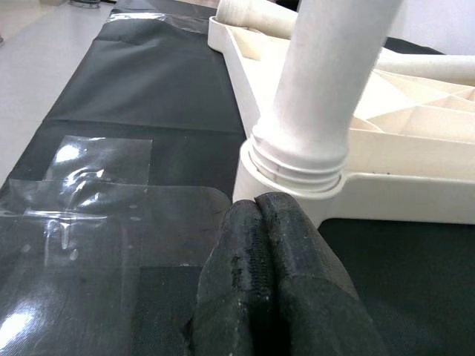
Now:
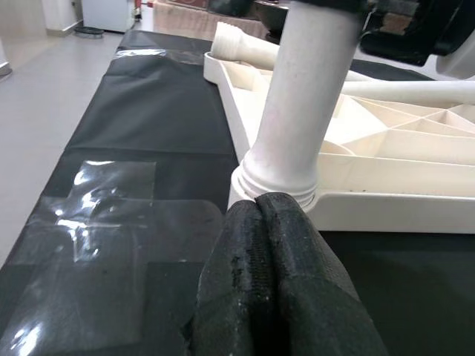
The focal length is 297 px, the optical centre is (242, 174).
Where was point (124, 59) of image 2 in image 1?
[118, 23]
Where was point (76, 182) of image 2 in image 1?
[54, 162]
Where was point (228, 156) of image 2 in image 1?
[237, 133]
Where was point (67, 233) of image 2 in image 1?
[39, 227]
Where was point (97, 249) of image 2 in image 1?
[76, 249]
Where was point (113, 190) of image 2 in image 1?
[99, 173]
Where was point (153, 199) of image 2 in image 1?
[148, 185]
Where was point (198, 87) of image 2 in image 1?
[201, 56]
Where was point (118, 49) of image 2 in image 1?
[112, 12]
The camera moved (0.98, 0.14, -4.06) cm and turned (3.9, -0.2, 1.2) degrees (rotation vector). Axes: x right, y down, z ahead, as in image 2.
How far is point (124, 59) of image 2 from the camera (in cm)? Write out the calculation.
Match in image 1: (118, 23)
Lens distortion: small
Corrected for the turn = (118, 23) rotated by (-3.9, 0.2, -1.2) degrees = (120, 50)
Shift in y = 50 - 59 = -9 px, too small to triangulate
Depth by eye ≈ 48.3 cm
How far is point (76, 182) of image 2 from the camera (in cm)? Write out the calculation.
Match in image 1: (54, 162)
Lens distortion: small
Corrected for the turn = (54, 162) rotated by (-3.9, 0.2, -1.2) degrees = (55, 186)
Shift in x = 55 - 76 = -21 px
Pixels from centre = 55 - 242 = -187 px
Depth = (focal length * move right - pixels from centre * move ahead) / shift = (297 * 0.98 - (-187) * (-4.06)) / (-21) = (291.06 - 759.22) / (-21) = -468.16 / (-21) = 22.3 cm
